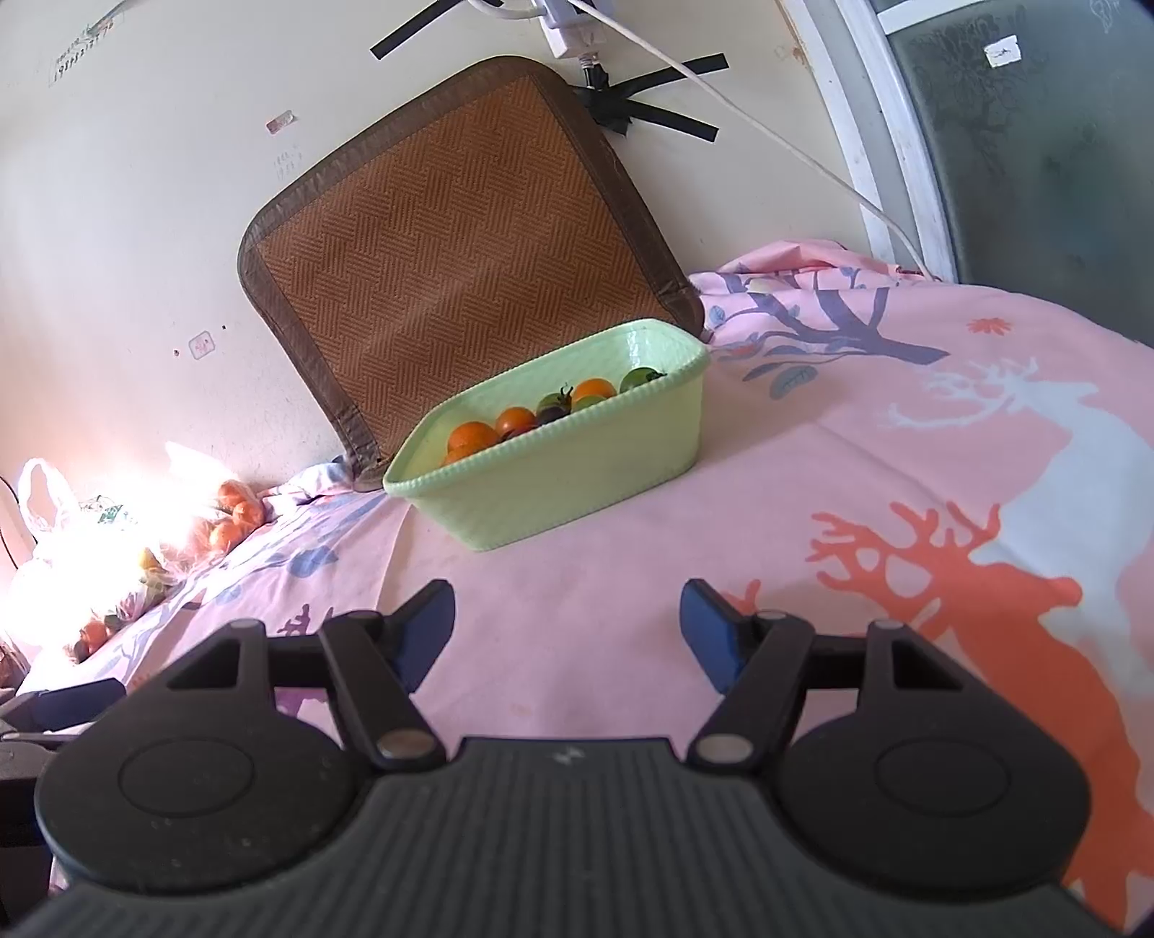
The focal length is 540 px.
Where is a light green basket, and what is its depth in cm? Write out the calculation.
Location: (627, 444)
Edges: (407, 499), (701, 378)
Size in pixels = √((701 − 407)² + (499 − 378)²) = 318 px
Actual size ≈ 14.4 cm
Distance = focal length × actual size ÷ size in pixels = 540 × 14.4 ÷ 318 = 24.5 cm
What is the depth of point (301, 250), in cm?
46.0
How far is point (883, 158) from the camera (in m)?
0.43
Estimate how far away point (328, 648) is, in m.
0.08
